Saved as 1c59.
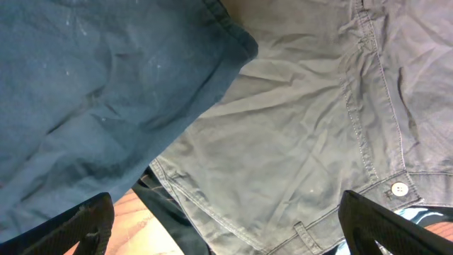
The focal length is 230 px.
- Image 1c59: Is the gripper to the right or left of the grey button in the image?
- left
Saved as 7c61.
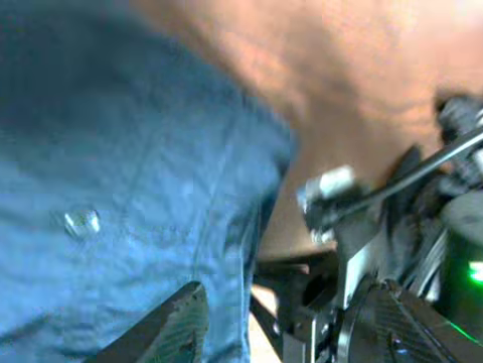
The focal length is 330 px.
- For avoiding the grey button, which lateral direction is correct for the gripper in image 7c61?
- right
